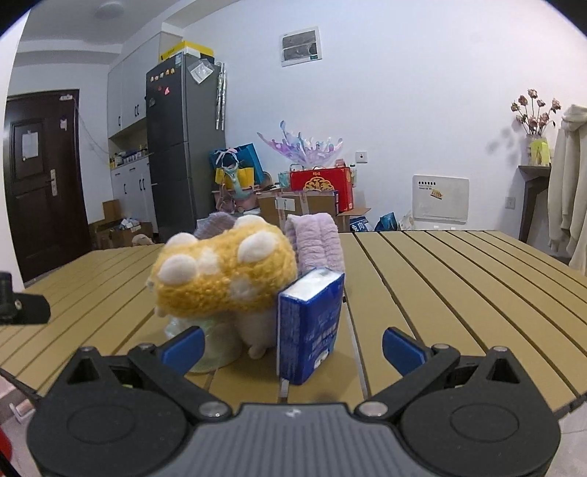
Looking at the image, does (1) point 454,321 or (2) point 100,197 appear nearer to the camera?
(1) point 454,321

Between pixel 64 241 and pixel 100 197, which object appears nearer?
pixel 64 241

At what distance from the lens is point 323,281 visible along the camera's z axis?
0.18m

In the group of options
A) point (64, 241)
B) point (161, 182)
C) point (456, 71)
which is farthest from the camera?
point (64, 241)

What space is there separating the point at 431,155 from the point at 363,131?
548 millimetres

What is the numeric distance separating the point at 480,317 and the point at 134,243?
2.72 m

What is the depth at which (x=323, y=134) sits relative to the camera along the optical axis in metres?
1.99

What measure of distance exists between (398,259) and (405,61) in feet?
6.50

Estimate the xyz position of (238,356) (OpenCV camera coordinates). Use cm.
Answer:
(-4.9, 7.8, 22.1)

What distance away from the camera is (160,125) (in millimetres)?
1931

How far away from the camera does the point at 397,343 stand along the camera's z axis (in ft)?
0.37

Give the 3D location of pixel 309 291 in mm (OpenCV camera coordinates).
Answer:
(9, 17, 171)

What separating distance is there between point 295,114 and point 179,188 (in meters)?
1.14

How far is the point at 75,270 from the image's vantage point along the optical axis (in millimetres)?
515

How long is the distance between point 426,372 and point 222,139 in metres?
2.63

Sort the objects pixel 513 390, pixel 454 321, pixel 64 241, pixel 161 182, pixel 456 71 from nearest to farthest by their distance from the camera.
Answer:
pixel 513 390
pixel 454 321
pixel 456 71
pixel 161 182
pixel 64 241

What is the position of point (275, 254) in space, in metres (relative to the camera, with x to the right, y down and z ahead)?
(-0.013, -0.006, 0.173)

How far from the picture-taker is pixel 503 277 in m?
0.32

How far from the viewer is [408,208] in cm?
190.6

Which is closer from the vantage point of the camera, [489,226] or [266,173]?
[489,226]

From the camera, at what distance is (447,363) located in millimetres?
74

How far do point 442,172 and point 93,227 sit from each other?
3647 mm

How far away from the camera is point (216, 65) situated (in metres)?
2.00
